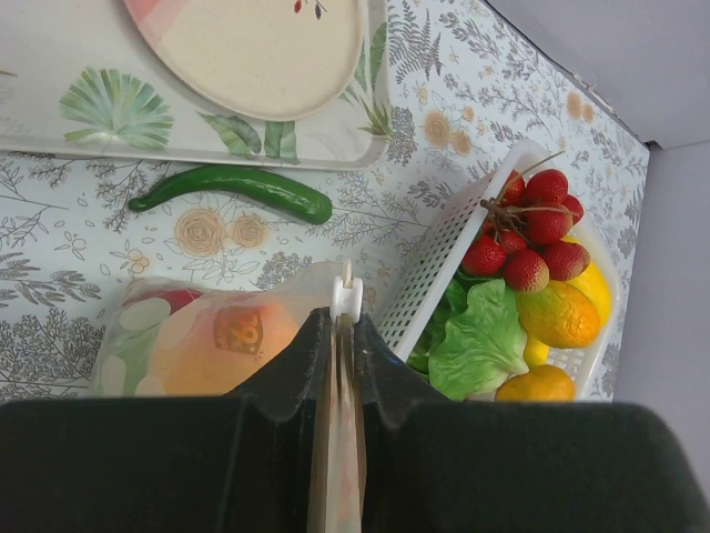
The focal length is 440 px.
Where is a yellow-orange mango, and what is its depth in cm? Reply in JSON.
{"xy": [561, 313], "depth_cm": 41.1}
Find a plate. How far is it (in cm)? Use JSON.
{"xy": [266, 44], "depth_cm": 35.8}
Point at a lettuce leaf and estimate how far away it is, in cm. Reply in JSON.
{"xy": [484, 345], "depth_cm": 39.0}
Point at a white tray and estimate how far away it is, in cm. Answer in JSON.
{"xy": [435, 277], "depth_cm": 36.9}
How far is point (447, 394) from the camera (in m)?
0.398
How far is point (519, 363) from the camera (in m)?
0.425
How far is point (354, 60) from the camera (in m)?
0.404
